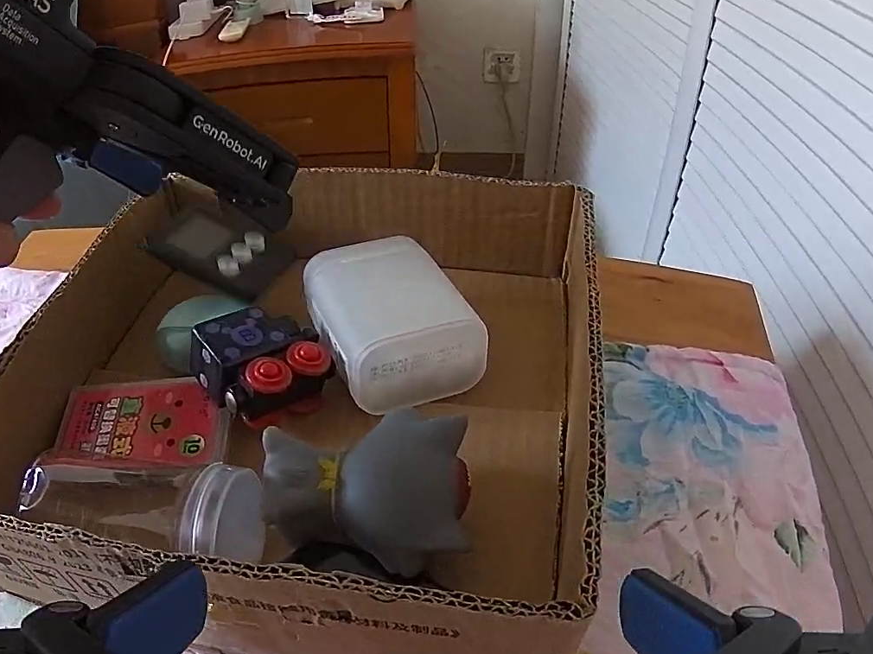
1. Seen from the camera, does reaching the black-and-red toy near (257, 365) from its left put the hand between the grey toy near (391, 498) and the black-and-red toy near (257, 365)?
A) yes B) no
B
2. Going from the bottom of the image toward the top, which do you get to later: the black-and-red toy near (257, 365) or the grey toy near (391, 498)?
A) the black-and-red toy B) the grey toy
A
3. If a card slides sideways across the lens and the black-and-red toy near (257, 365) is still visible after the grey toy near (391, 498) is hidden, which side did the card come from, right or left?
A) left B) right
B
